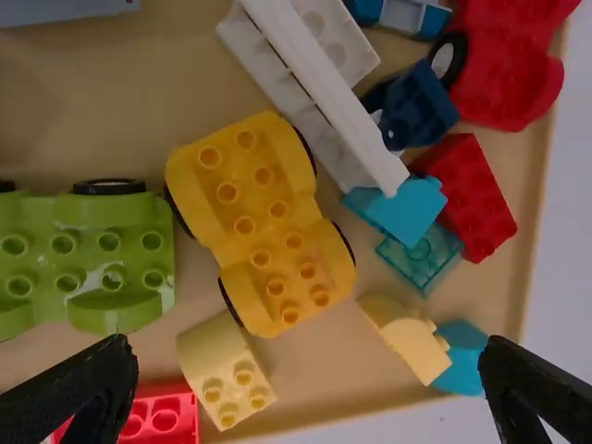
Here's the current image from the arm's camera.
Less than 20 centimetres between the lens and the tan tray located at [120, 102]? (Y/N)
Y
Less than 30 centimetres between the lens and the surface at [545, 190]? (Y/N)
Y
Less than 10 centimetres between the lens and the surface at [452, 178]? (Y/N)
N
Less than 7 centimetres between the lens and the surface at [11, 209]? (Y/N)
N
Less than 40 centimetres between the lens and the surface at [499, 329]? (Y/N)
Y
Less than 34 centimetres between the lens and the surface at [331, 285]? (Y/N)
Y
